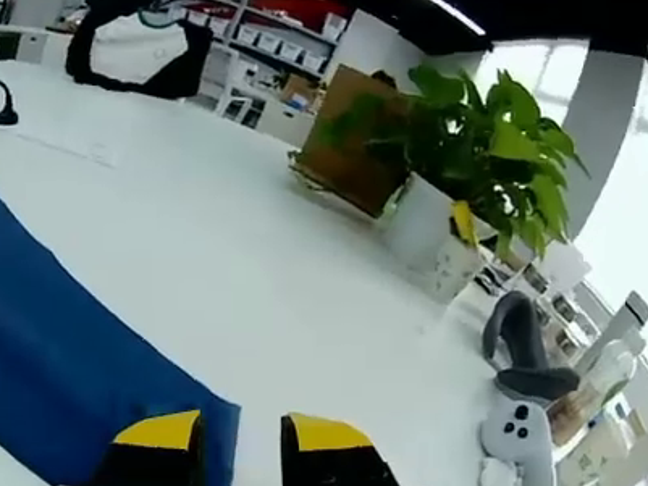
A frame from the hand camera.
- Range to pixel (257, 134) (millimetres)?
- 886 mm.
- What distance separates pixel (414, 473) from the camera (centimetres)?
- 19.0 cm.
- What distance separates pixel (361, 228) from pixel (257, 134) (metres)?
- 0.476 m.
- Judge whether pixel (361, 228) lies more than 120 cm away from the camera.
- No.
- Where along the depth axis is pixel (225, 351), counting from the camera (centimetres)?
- 20.7 cm.
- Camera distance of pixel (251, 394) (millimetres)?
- 187 mm.
